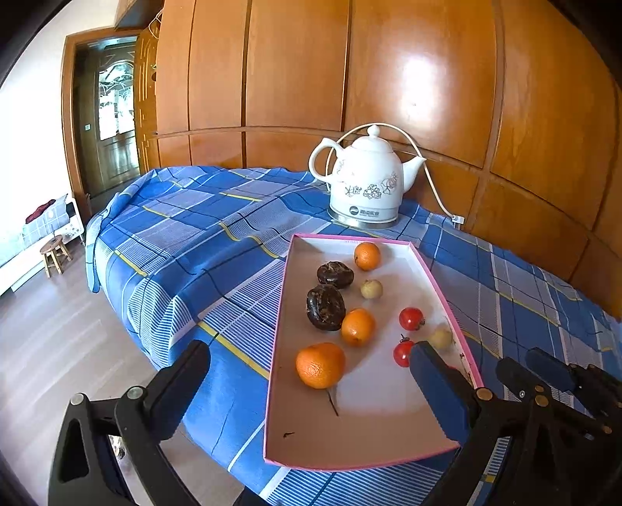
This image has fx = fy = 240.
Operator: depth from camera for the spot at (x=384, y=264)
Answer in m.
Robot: 0.345m
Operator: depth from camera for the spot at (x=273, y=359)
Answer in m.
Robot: 0.181m
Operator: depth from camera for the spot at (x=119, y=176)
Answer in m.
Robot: 2.728m
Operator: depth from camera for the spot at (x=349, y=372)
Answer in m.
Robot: 0.205m
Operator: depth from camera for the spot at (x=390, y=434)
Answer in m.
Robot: 0.154m
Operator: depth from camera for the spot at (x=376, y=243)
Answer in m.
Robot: 0.355m
